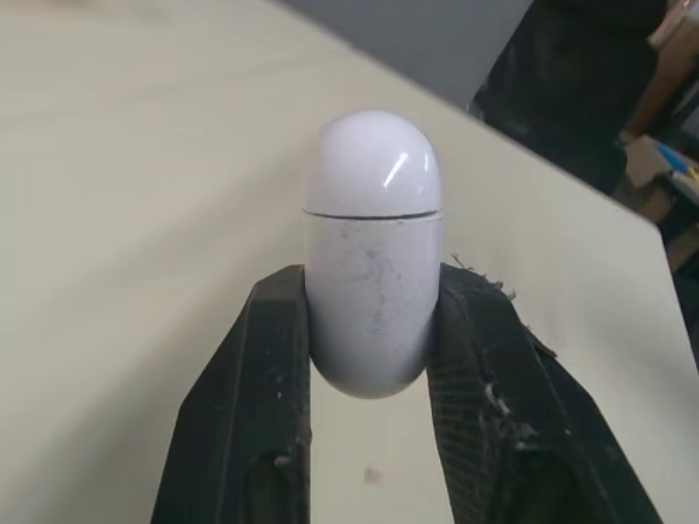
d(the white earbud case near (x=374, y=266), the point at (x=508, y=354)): 2.0 centimeters.
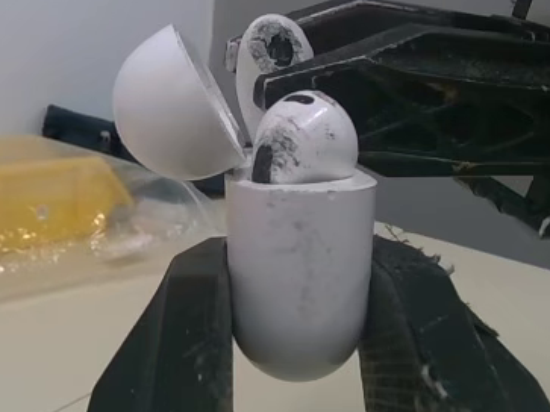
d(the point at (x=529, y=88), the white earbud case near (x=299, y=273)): 6.0 centimeters.
